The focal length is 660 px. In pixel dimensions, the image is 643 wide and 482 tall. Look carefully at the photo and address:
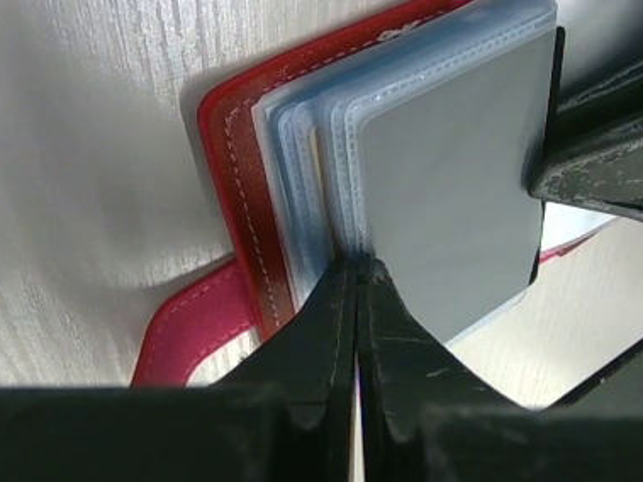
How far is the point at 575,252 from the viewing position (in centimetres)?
24.3

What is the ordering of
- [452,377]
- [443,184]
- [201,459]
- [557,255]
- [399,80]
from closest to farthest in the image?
[201,459] < [452,377] < [399,80] < [443,184] < [557,255]

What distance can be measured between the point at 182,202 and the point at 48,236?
2.4 cm

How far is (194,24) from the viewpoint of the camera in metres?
0.107

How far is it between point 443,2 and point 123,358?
9.8 cm

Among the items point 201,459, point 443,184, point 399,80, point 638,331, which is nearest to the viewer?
point 201,459

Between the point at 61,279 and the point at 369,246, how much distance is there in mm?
60

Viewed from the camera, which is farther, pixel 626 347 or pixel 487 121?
pixel 626 347

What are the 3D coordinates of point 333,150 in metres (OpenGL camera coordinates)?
(0.002, 0.017, -0.122)

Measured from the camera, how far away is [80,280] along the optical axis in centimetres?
12.2

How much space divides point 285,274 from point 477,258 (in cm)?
5.3

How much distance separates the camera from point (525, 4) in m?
0.131

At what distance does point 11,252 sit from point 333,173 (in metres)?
0.057

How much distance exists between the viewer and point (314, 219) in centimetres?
13.4

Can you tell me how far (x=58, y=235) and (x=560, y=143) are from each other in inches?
4.51

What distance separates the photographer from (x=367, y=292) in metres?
0.121

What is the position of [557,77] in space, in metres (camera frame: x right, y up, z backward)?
(0.053, 0.037, -0.145)

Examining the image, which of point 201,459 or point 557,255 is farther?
point 557,255

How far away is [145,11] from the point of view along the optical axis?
0.331ft

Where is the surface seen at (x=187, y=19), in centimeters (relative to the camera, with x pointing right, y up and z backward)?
(-2.2, 3.6, -10.5)

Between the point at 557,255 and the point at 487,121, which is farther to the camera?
the point at 557,255

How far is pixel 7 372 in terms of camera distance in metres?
0.124

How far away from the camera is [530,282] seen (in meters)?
0.191
